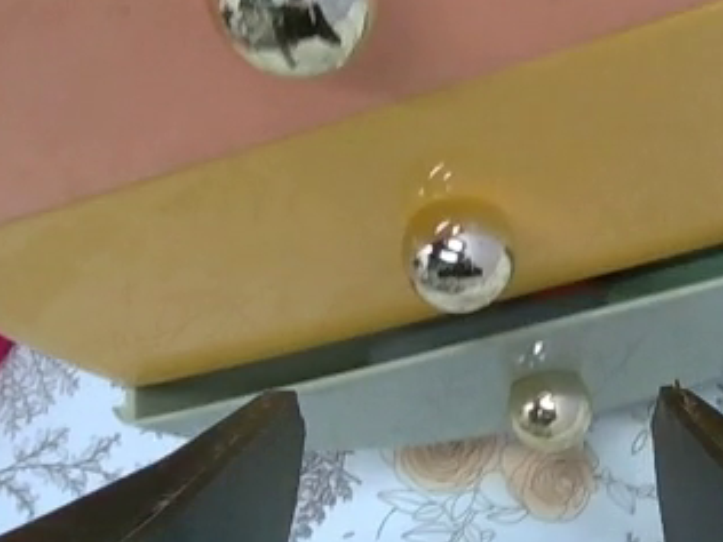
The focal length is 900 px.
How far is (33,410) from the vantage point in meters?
0.393

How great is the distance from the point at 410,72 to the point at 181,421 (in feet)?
0.421

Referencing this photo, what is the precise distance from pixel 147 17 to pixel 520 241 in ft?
0.286

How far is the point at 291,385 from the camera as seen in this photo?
234 millimetres

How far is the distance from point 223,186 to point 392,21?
52 millimetres

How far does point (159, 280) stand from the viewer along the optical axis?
206 mm

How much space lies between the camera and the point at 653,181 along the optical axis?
175 millimetres

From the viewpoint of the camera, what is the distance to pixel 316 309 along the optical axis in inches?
8.46

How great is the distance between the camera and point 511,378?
0.237 meters

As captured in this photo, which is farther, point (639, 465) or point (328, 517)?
point (328, 517)

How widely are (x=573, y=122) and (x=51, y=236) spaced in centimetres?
10.8

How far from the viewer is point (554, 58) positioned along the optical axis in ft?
0.488

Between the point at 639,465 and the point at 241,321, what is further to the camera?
the point at 639,465

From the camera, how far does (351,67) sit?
6.00 inches

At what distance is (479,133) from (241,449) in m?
0.076

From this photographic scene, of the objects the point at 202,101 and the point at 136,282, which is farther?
the point at 136,282

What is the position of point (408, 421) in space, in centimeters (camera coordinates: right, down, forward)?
(1.4, 4.3, 25.6)

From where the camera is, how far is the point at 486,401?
248 millimetres

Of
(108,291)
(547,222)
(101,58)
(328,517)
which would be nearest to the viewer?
(101,58)

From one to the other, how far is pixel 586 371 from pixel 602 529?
71mm

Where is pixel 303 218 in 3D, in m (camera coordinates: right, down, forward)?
(-0.011, -0.011, 0.186)

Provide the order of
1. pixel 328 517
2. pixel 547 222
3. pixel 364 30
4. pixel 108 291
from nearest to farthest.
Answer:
pixel 364 30, pixel 547 222, pixel 108 291, pixel 328 517

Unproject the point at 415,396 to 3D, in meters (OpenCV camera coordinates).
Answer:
(0.015, 0.034, 0.242)
